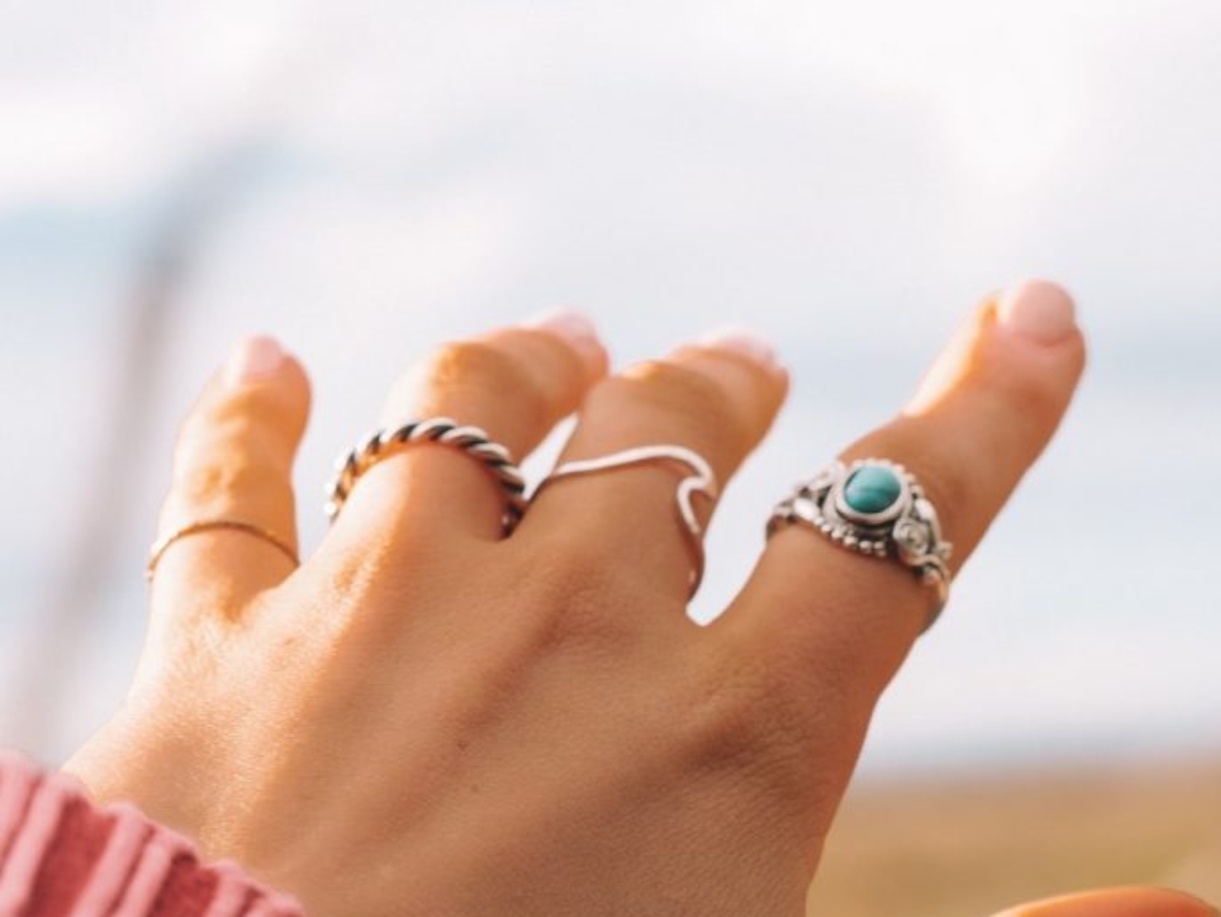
- Not the length, the width: how wide is the silver ring @ (442, 438)?
- 0.020 m
- need width of the thin silver band ring @ (682, 499)
- 0.017 m
- Camera-to-thin silver band ring @ (682, 499) range?
[a] 0.313 m
[b] 0.197 m
- a
- The silver ring @ (442, 438) to the thin silver band ring @ (682, 499), how far?
[a] 0.028 m
[b] 0.017 m
- a
